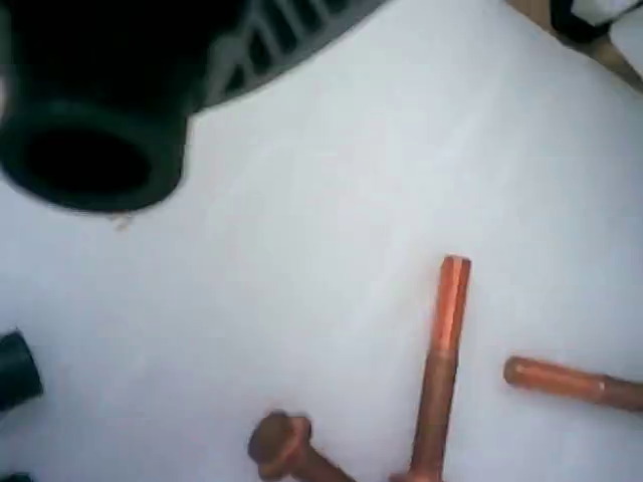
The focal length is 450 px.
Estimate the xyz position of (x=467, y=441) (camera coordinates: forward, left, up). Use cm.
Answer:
(27.0, -8.0, -11.9)

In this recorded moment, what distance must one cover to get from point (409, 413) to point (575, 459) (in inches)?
3.87

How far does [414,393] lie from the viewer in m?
0.275

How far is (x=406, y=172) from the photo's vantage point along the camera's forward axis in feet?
0.931

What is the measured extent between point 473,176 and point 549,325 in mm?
100

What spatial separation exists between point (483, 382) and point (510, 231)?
0.302ft

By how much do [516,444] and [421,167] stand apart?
0.175m

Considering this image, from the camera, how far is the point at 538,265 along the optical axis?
0.896 ft

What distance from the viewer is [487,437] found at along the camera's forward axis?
26.9cm

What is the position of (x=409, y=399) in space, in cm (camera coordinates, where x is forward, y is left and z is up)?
(27.5, -4.7, -9.6)

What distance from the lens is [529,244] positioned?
0.900 feet

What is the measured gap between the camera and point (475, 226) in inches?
10.94

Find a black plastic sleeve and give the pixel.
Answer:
(94, 152)

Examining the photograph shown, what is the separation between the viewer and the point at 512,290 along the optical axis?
0.895 feet

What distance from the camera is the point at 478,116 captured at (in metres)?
0.281
